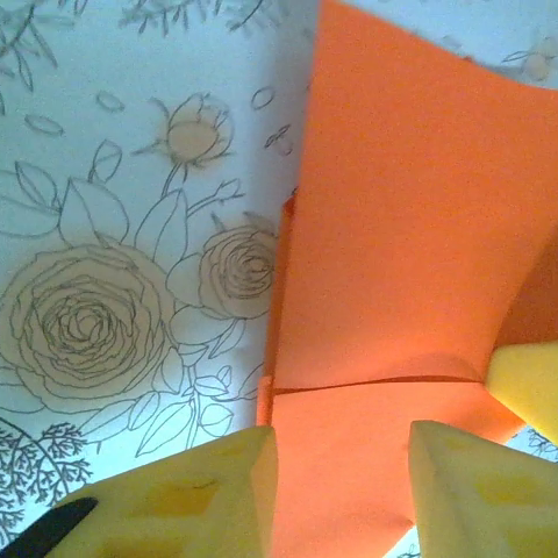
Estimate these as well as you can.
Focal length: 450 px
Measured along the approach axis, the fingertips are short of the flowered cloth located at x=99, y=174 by 4.1 cm.
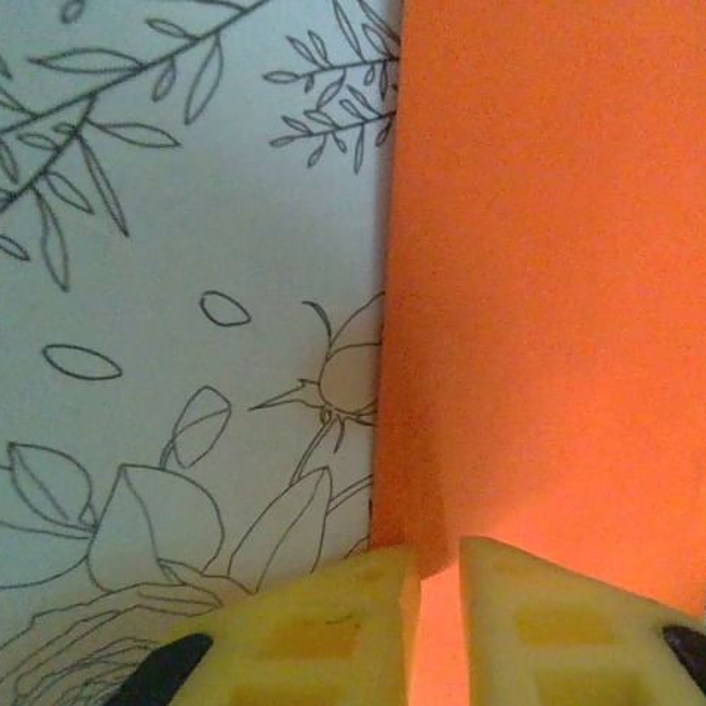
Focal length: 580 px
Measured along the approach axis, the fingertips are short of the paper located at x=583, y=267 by 2.2 cm.
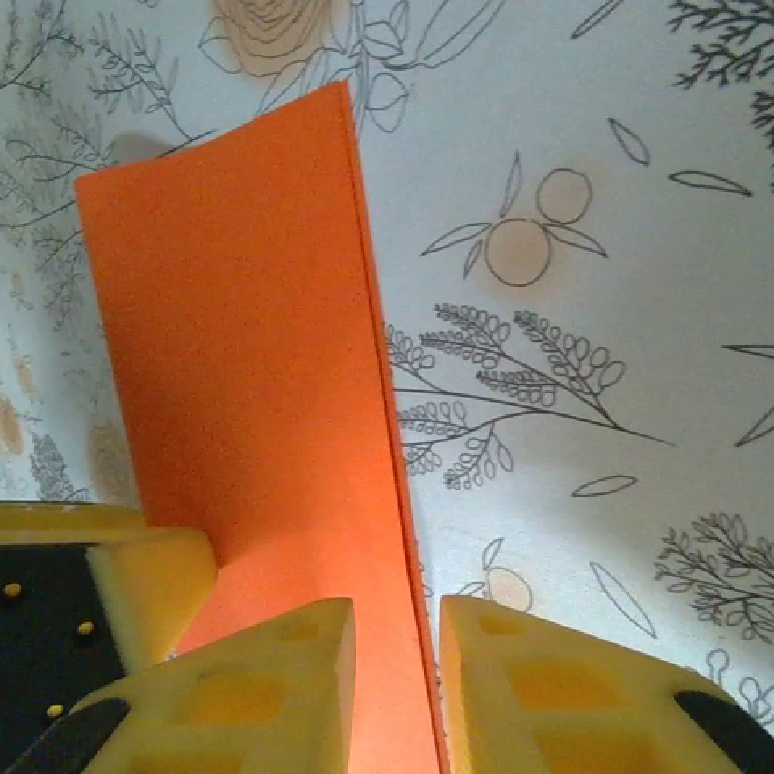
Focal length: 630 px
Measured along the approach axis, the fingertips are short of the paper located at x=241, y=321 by 6.8 cm.
